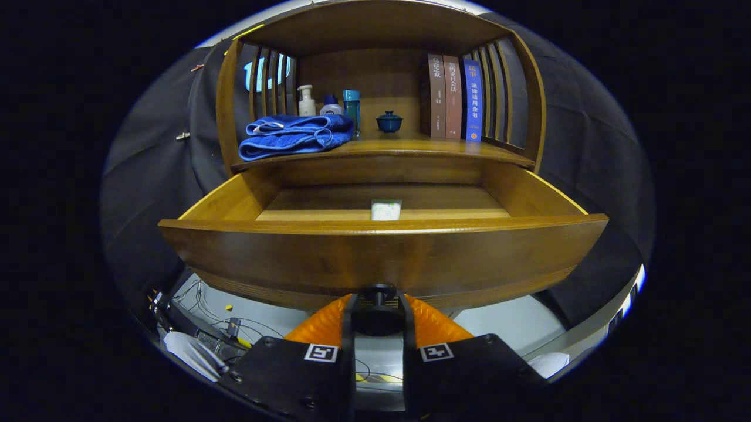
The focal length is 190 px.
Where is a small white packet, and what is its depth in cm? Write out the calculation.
Position in the image: (386, 209)
Edges: (370, 209), (401, 209)
Apparent span = 401 − 370 = 31 px
Physical span ≈ 5.1 cm
Distance from the camera = focal length × physical span ÷ apparent span = 190 × 5.1 ÷ 31 = 31.3 cm
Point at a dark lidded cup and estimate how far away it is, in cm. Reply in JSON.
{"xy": [389, 122], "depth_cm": 41.6}
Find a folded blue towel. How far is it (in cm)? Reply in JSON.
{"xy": [296, 136], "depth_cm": 24.7}
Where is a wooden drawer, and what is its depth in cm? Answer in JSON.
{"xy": [381, 252], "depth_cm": 11.7}
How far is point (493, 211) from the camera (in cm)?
32.2
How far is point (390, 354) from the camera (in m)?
0.54
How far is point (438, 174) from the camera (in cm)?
40.4
